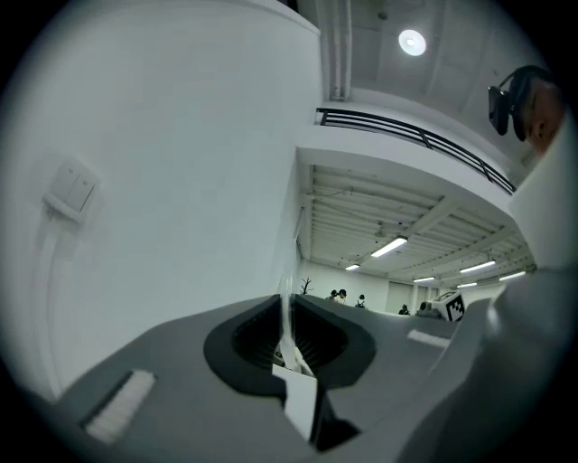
what depth is the spot at (321, 263) at
5.878 m
What distance separates the spot at (316, 259) from the camera?
5.809 m
Tell me whether the spot at (328, 203) is closer to the camera than the spot at (213, 137). (Y/N)
N
Now determine: the spot at (372, 149) or the spot at (196, 253), which is farther from the camera?
the spot at (372, 149)
So how far away from us is the spot at (160, 222) in this picture?
0.275 m
